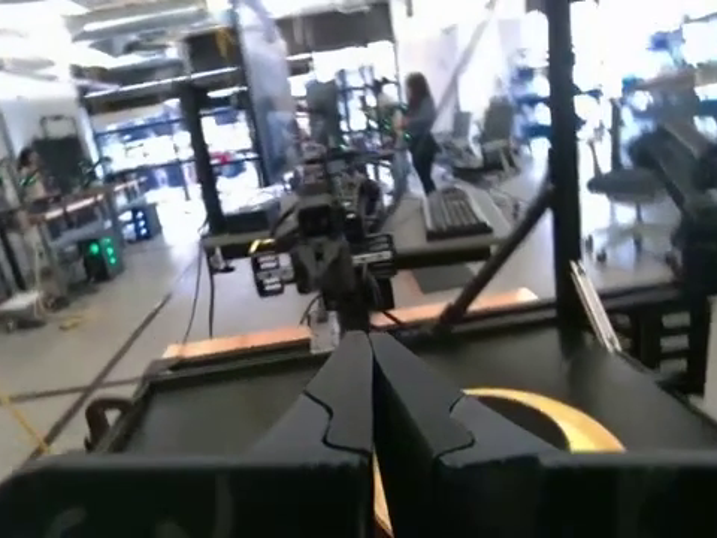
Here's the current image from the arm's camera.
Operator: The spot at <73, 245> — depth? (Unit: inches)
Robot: 176.3 inches
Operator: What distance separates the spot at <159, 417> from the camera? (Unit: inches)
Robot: 28.3 inches
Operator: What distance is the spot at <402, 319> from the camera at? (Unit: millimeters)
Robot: 898 millimeters
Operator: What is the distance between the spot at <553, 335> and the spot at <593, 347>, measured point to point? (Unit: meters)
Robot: 0.066 meters
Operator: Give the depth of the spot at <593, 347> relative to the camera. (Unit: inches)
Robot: 29.1 inches
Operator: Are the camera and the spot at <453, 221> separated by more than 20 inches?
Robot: Yep
